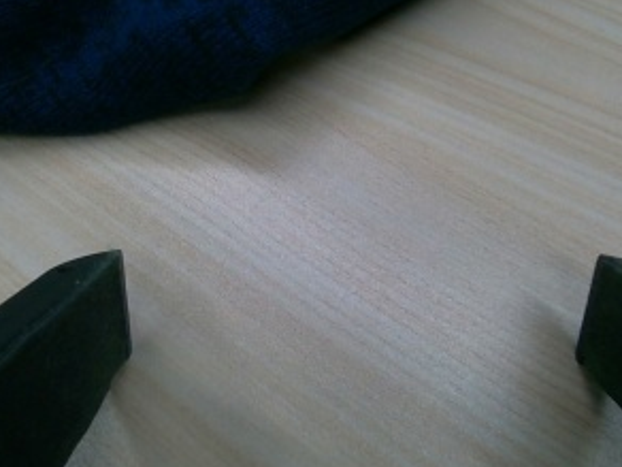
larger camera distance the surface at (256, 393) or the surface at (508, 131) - the surface at (508, 131)
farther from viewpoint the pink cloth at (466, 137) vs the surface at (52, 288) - pink cloth not found
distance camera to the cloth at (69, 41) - 12.1 centimetres
